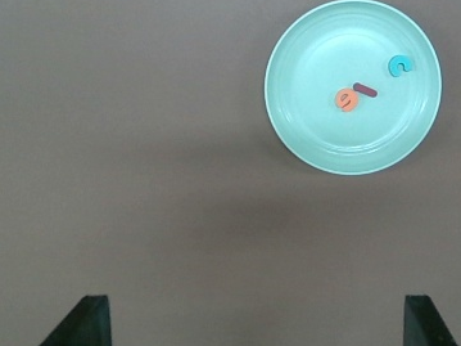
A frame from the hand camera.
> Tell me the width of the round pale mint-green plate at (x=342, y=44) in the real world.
About 7.7 in
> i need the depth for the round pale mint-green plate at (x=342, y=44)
About 22.4 in
